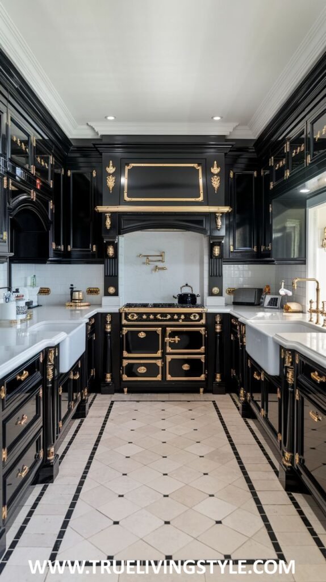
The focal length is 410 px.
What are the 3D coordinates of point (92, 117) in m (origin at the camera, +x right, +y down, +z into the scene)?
(-0.70, -1.72, 4.09)

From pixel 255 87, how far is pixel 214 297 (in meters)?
2.06

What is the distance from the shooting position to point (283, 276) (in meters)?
4.54

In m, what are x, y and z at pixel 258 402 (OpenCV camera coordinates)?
(0.72, 0.85, 3.12)

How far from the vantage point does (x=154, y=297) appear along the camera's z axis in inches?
192

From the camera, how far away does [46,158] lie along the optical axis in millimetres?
3766

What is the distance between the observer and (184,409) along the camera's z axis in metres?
3.87

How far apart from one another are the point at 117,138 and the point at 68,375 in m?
2.59

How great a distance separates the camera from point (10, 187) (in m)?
2.84

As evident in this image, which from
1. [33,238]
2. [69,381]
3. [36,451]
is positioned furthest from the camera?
[33,238]

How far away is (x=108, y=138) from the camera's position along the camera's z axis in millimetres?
4312

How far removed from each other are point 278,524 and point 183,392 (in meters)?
2.38

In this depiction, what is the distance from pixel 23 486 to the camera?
6.89ft

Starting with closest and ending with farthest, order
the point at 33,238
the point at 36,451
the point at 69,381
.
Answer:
the point at 36,451, the point at 69,381, the point at 33,238

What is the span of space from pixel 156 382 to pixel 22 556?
258 cm

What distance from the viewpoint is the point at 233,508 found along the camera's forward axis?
2.22 metres

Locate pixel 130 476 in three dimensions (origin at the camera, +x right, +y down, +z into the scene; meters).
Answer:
(-0.21, 1.16, 2.59)

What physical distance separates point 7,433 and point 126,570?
787 mm

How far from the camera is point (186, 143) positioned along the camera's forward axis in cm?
429

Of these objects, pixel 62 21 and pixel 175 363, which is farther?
pixel 175 363

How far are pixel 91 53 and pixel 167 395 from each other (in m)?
3.17

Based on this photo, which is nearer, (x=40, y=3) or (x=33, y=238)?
(x=40, y=3)

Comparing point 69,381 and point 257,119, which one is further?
point 257,119
